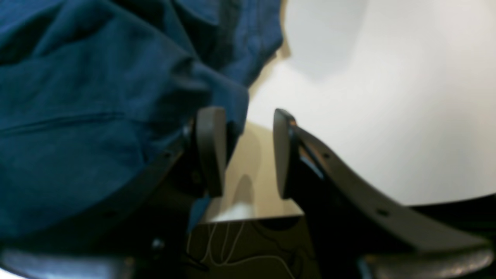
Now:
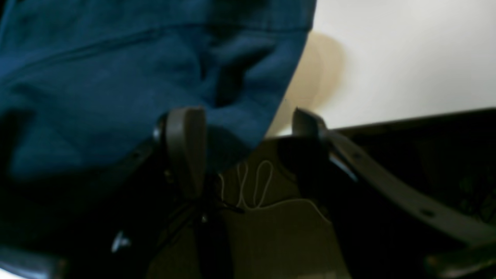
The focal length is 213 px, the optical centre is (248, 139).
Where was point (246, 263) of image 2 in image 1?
out of view
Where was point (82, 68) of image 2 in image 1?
[31, 142]
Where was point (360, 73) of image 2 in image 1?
hidden
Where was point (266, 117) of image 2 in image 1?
[199, 205]
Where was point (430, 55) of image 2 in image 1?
[357, 150]
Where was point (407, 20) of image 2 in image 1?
[338, 119]
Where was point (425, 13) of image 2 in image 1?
[354, 114]
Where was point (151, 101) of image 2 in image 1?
[92, 178]
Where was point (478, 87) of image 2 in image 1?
[398, 182]
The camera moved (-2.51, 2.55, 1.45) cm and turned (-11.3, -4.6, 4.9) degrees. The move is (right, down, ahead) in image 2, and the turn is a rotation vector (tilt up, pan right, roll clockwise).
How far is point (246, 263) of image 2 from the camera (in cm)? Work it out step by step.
In image 1: out of view, so can't triangulate
Depth ≈ 79.1 cm
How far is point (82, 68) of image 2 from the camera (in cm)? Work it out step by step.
In image 1: (31, 142)
Lens distortion: small
Without the rotation = (31, 142) rotated by (11.3, 4.6, -4.9) degrees = (61, 118)
Parallax in y = 118 - 68 = 50 px
Pixels from centre = 118 - 139 = -21 px
Depth = (focal length · move down - pixels from centre · move ahead) / parallax = (213 · 2.55 - (-21) · 1.45) / 50 = (543.15 - (-30.45)) / 50 = 573.6 / 50 = 11.5 cm
